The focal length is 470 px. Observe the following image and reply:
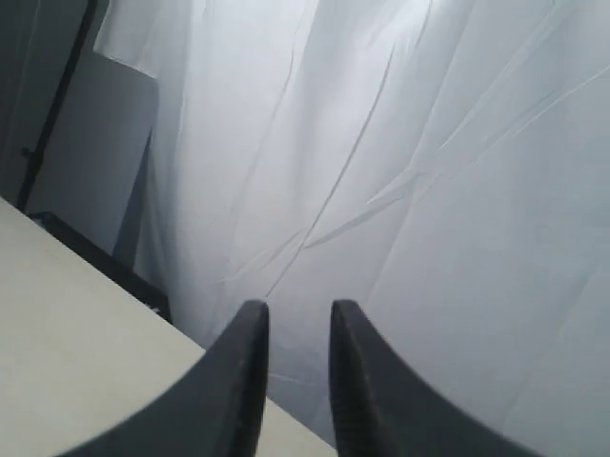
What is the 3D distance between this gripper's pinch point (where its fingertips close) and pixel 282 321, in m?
0.77

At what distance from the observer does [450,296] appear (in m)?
0.70

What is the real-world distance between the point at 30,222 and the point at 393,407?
3.426 feet

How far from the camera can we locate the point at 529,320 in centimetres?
65.0

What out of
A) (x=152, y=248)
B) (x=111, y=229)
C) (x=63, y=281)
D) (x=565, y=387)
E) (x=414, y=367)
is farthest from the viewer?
(x=111, y=229)

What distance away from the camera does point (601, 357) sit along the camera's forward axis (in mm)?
609

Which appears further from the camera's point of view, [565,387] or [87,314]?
[87,314]

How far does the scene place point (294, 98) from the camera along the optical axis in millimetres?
821

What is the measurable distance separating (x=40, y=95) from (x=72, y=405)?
40.67 inches

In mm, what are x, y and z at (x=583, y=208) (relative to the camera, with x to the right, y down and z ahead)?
(360, -2, 610)

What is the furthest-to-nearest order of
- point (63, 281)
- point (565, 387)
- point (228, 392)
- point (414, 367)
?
point (63, 281) → point (414, 367) → point (565, 387) → point (228, 392)

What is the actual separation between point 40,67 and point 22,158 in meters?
0.35

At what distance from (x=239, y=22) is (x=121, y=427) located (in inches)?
35.37

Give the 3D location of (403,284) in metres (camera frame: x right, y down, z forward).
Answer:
(0.157, 0.115, 0.739)

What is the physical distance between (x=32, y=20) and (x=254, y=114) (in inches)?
33.43

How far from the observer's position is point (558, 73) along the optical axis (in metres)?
0.62

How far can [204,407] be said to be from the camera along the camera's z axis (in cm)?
7.0

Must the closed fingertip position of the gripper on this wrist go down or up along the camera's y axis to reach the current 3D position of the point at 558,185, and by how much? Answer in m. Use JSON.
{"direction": "up", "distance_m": 0.066}

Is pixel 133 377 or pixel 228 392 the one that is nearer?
pixel 228 392

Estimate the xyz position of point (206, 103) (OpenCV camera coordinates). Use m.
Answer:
(-0.192, -0.212, 0.927)

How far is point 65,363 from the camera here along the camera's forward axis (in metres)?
0.63

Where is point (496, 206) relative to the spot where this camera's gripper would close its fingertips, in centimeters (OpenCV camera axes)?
(27.1, -3.8, 54.3)

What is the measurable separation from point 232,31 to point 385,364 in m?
0.89

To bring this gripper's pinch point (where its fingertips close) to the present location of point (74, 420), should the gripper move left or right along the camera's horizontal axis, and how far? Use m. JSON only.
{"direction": "left", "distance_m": 0.265}

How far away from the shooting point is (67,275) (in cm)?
82.7

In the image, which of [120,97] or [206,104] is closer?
[206,104]

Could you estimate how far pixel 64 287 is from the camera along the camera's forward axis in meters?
0.79
